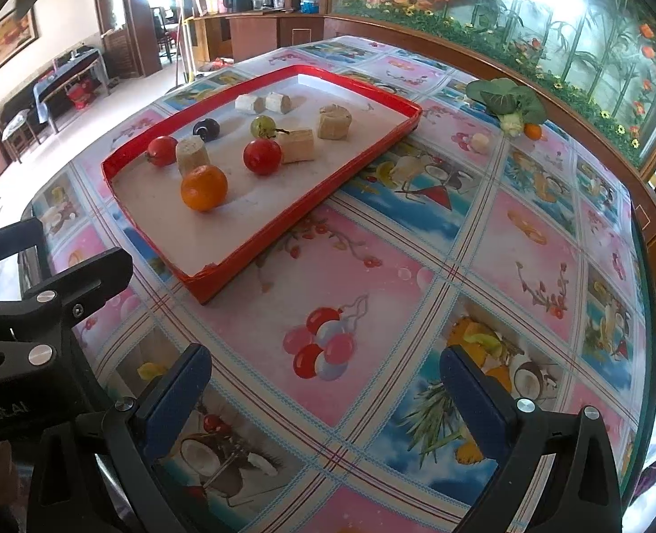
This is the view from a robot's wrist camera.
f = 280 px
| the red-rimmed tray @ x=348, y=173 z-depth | 7.8 inches |
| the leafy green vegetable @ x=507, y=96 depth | 11.6 inches |
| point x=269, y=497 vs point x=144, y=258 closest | point x=269, y=497 |
